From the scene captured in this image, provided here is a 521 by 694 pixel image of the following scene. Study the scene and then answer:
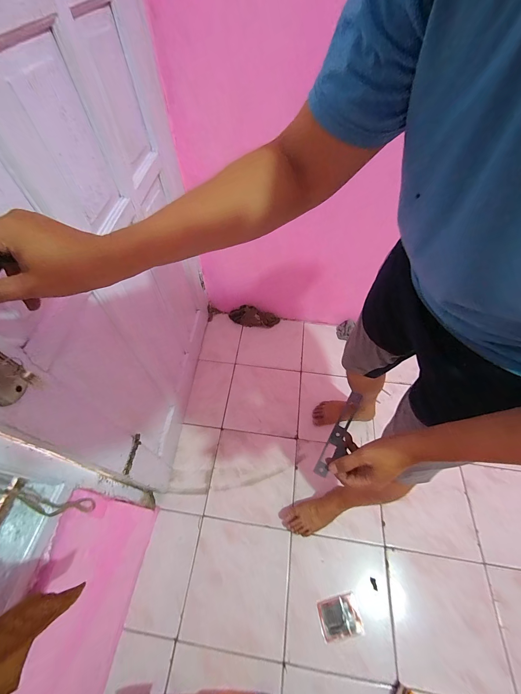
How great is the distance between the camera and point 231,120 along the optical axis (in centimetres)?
85.6

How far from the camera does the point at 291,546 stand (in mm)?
899

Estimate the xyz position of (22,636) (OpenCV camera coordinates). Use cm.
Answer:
(-26.9, 32.6, 31.8)

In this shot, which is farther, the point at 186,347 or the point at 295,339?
the point at 295,339

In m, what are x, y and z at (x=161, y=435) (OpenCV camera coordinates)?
(-0.329, 0.294, 0.932)

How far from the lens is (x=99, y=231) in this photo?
1.737 ft

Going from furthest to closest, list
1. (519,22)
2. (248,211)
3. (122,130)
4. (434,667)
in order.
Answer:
1. (434,667)
2. (122,130)
3. (248,211)
4. (519,22)

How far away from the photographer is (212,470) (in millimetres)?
1024

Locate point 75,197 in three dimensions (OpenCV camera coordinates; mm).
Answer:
(-310, -250, 457)

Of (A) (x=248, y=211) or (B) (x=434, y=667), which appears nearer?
(A) (x=248, y=211)

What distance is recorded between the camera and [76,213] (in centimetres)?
46.6

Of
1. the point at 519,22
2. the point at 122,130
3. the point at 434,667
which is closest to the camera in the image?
the point at 519,22

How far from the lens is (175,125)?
0.789 m

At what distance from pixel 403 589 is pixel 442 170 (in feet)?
3.611

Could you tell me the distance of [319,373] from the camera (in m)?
1.249

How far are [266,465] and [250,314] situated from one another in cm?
67.4

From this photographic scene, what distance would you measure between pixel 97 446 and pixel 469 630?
113.3 cm

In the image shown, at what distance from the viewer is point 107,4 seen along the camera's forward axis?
0.485 metres

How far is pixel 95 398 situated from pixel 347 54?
626mm

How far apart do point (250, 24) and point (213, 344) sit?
40.80 inches

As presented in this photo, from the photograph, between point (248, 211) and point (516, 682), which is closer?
point (248, 211)

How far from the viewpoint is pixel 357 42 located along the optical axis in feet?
0.732

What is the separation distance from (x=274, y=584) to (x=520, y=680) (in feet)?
2.241
